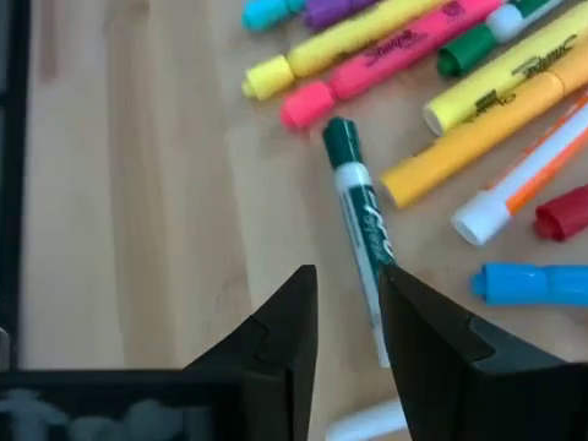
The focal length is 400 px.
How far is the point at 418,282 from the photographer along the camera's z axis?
94 mm

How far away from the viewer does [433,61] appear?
0.20 m

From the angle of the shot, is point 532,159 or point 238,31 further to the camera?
point 238,31

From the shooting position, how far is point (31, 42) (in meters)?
0.30

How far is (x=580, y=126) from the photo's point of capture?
0.16 metres

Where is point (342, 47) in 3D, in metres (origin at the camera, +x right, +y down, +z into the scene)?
(0.026, -0.092, 0.209)

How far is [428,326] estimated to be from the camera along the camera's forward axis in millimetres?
75

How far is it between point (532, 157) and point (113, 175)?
224mm

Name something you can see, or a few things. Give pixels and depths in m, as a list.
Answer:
- green-capped white marker [359,221]: 0.177 m

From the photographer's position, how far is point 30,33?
30.4 cm

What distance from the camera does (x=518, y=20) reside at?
0.18 m

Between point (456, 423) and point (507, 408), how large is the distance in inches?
0.72

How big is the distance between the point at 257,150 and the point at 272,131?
13 millimetres

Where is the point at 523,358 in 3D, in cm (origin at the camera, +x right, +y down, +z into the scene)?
(3.6, 2.1, 5.9)

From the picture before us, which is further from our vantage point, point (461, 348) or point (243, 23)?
point (243, 23)

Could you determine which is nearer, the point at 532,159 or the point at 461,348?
the point at 461,348

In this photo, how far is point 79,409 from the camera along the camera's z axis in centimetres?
3.8

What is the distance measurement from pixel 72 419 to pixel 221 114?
0.693 feet
